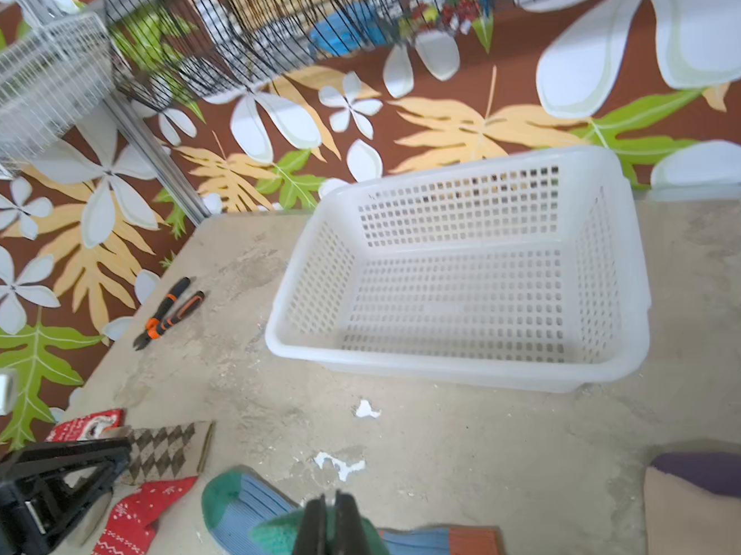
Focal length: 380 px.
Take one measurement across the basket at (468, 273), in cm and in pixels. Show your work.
True size ≈ 35.6 cm
Opposite edges: (270, 317), (643, 256)
Size in pixels = √((643 − 270)² + (317 − 256)²) = 378 px
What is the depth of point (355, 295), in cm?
54.8
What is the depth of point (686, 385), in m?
0.335
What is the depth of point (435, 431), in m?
0.401
